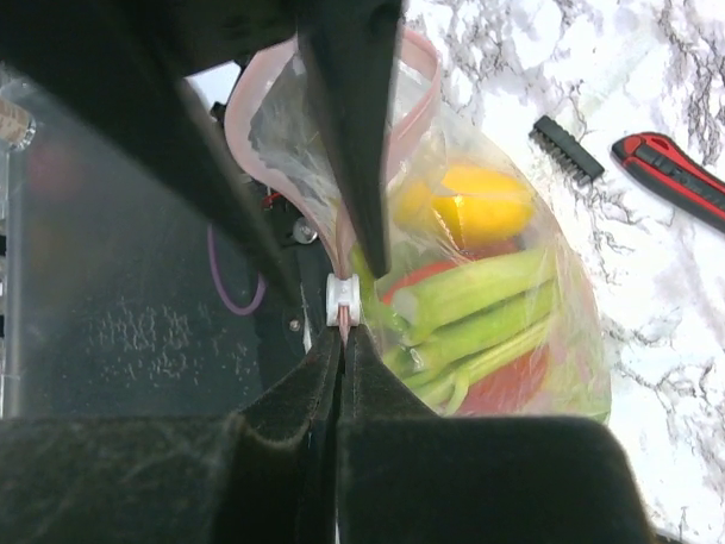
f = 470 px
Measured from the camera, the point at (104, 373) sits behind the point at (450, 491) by twenty-one inches.
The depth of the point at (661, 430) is fourteen inches.
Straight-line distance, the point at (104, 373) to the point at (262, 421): twenty-three inches.
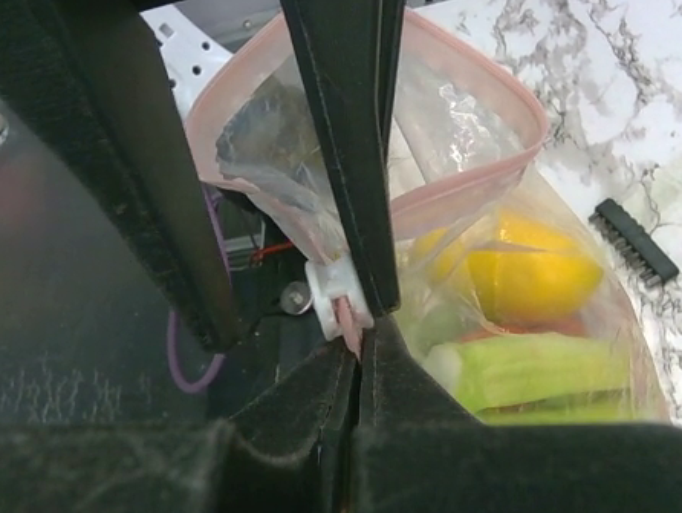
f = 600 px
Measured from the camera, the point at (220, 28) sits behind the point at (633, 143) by ten inches.
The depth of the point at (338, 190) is four inches.
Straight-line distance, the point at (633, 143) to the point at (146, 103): eighteen inches.
